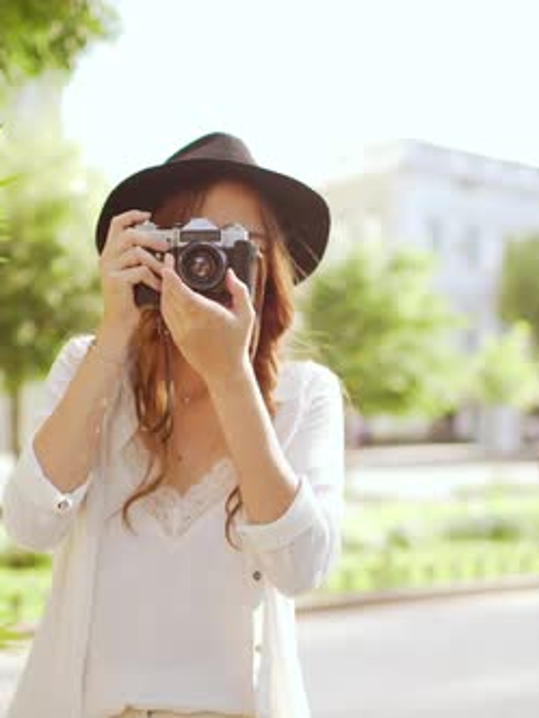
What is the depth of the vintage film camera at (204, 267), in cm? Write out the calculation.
Opposite edges: (134, 286), (258, 286)
Actual size ≈ 20.4 cm
Size in pixels = 258 - 134 = 124 px
Focal length ≈ 920 px
Distance = focal length · actual size / size in pixels = 920 · 20.4 / 124 = 151.4 cm
